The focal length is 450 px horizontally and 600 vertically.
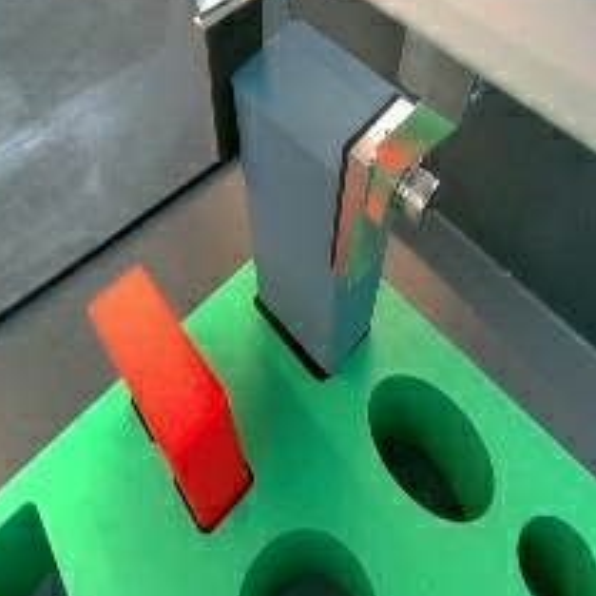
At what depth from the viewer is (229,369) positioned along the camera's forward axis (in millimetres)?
212

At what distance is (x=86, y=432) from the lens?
0.200 m

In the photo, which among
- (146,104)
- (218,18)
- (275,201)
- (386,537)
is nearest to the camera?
(218,18)

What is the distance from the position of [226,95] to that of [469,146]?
199mm

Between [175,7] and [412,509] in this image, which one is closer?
[412,509]

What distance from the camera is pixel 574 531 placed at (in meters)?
0.172

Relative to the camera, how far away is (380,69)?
12.90 inches

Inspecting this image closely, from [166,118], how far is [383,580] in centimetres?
28.3

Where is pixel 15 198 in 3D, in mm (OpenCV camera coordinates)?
(-197, -52, 296)

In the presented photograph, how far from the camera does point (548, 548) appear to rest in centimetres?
18.5

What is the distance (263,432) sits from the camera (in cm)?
19.6

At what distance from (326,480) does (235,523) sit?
39 millimetres

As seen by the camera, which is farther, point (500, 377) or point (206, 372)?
point (500, 377)

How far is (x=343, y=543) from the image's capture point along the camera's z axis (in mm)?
173

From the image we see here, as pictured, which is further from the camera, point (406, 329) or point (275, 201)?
point (406, 329)

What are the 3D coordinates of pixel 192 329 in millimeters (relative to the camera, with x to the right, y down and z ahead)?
(-54, 12, 224)

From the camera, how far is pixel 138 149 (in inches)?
12.92

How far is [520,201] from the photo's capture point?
0.888 ft

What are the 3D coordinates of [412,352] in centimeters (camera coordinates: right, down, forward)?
(5.3, 1.9, 21.1)

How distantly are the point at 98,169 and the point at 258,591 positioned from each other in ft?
0.805

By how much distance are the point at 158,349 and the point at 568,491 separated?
0.161 m

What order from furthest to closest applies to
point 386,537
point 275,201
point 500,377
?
point 500,377 > point 386,537 > point 275,201

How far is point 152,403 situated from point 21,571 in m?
0.119
